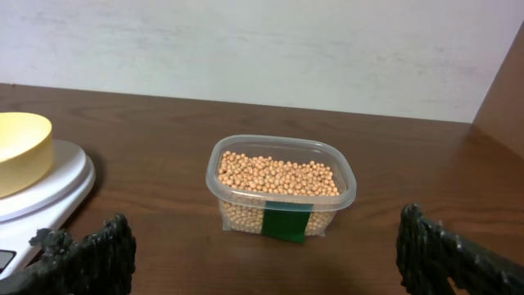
Right or left: which direction should I push the pale yellow round bowl seen at (26, 136) to widen its gap from the photo's centre line?
left
Which way should the camera pan to push the pale yellow round bowl seen at (26, 136) out of the frame as quickly as possible: right or left?
right
